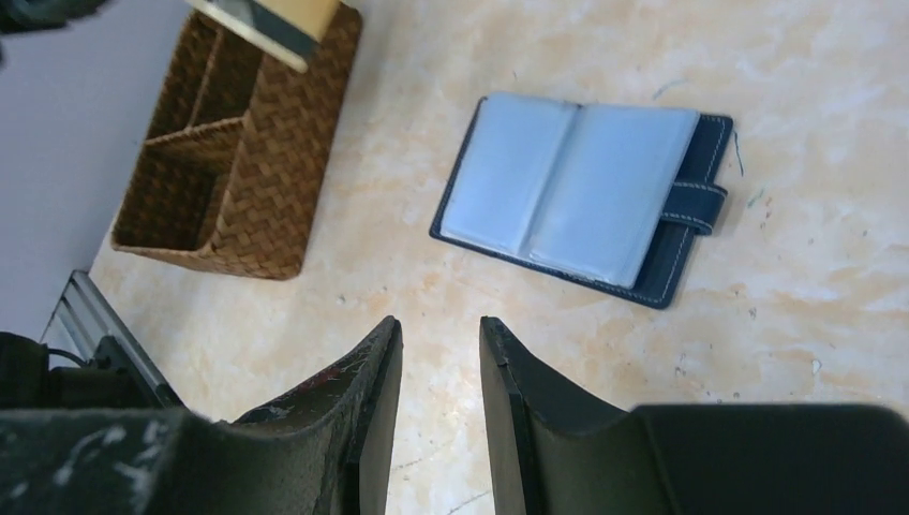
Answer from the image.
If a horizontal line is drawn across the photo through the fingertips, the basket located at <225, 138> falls above it.
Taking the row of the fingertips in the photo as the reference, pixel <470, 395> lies below it.
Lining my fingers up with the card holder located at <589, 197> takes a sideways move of 7.6 cm right.
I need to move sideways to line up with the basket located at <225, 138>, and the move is 19.3 cm left.
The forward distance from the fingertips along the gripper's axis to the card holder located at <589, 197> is 10.5 cm.
